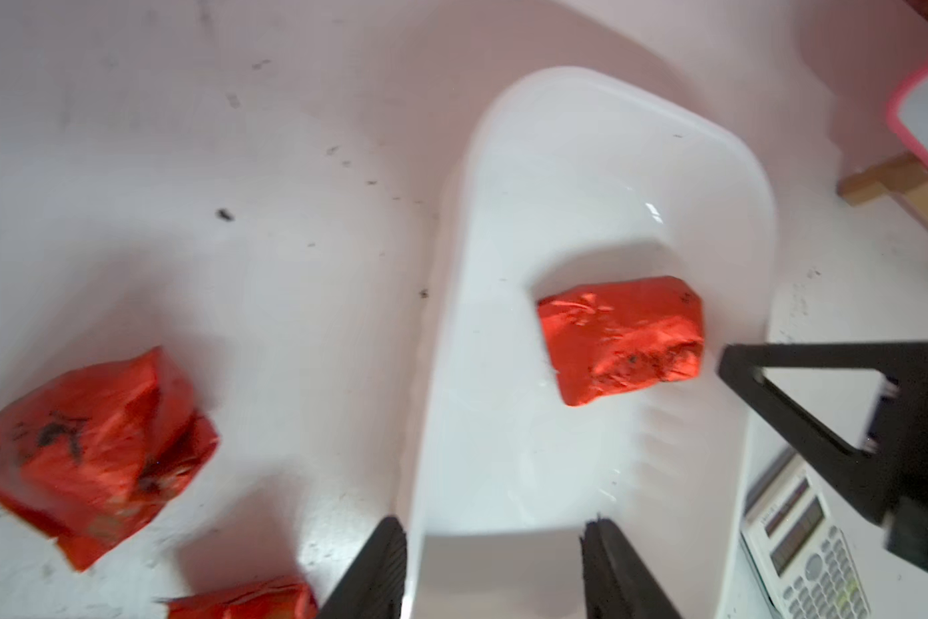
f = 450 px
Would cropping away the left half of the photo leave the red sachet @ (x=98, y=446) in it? no
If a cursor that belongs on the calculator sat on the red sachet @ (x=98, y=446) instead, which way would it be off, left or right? left
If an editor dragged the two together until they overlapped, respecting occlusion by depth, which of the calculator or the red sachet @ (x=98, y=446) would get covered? the calculator
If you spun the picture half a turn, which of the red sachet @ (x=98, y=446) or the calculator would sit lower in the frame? the red sachet
